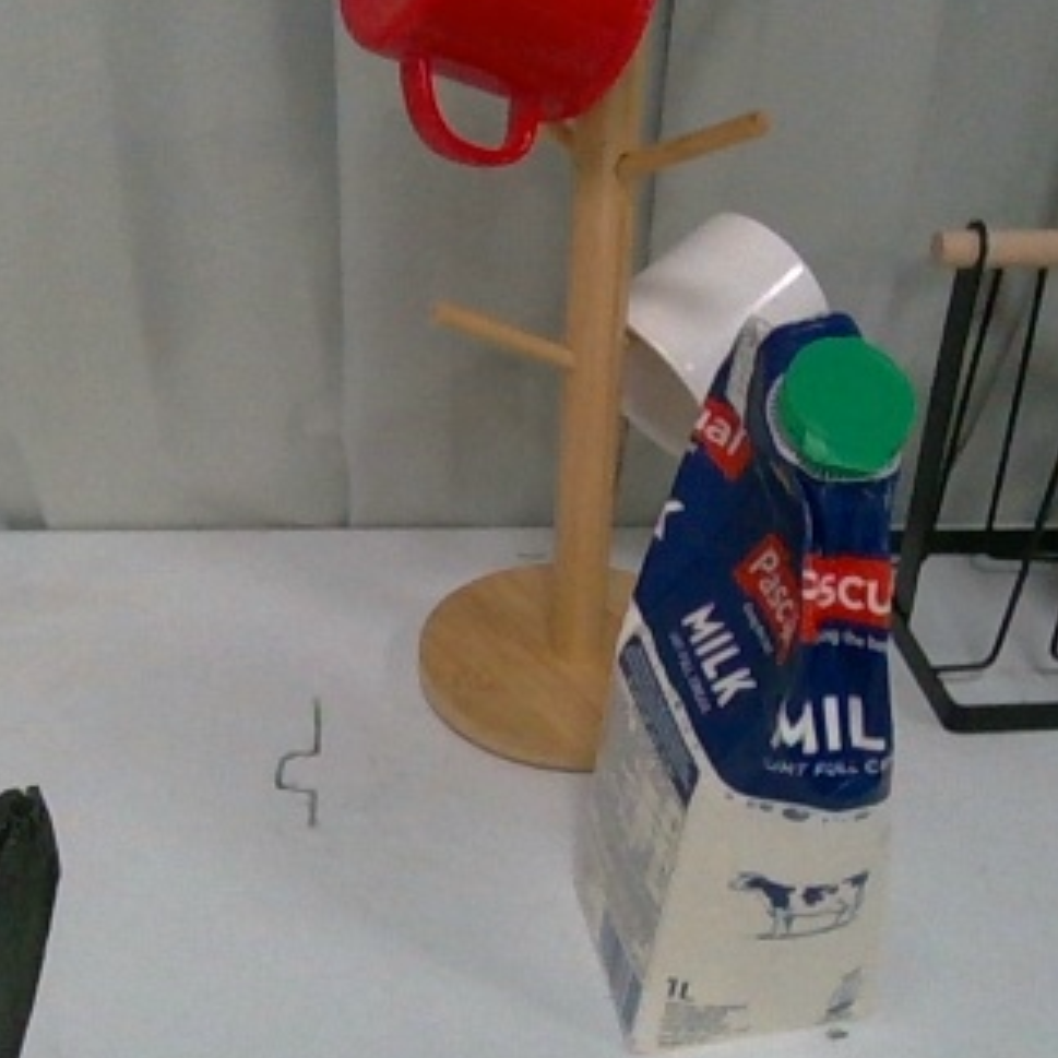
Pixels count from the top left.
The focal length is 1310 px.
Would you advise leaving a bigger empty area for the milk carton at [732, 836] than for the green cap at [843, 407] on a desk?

yes

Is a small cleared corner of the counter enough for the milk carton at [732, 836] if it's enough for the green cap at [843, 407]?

no

